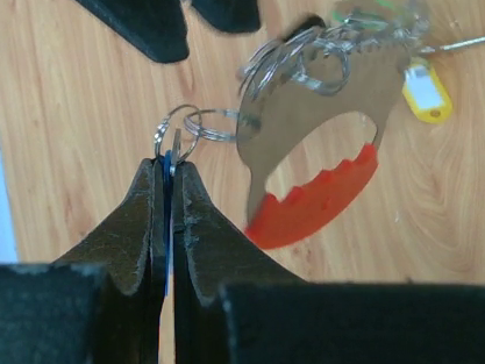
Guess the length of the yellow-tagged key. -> 40 mm
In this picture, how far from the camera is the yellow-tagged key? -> 301 mm
